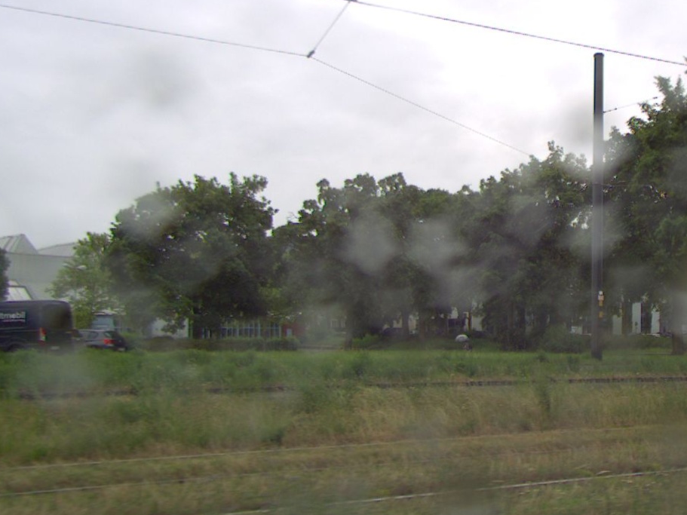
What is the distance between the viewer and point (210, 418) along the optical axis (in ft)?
34.0

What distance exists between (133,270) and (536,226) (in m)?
20.5

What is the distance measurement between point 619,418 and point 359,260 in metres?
29.7

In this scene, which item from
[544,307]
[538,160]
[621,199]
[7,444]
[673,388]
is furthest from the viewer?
[544,307]

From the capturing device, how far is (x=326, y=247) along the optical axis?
43.6 m

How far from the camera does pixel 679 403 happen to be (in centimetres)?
1208

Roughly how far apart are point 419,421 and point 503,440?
6.94 ft

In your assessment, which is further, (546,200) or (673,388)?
(546,200)

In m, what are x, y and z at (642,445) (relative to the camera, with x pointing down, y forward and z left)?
(2.17, 8.39, -3.59)

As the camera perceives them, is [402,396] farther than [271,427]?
Yes

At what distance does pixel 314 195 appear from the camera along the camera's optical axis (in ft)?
136

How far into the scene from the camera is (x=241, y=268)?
135 feet

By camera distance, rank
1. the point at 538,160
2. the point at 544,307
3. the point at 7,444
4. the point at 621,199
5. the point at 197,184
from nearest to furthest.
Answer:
the point at 7,444 < the point at 621,199 < the point at 538,160 < the point at 197,184 < the point at 544,307

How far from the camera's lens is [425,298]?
70.0 m

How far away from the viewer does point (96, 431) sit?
9.77 m

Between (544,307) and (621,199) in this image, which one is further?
(544,307)

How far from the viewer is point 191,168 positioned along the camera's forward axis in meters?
45.7

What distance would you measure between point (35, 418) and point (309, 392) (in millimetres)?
3705

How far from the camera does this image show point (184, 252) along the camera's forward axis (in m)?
45.0

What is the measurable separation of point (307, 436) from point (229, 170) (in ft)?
116

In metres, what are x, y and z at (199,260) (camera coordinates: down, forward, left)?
(0.22, 40.88, 7.25)

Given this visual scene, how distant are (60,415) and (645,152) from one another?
11.7 m

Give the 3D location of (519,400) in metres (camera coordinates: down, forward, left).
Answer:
(2.27, 11.99, -2.91)
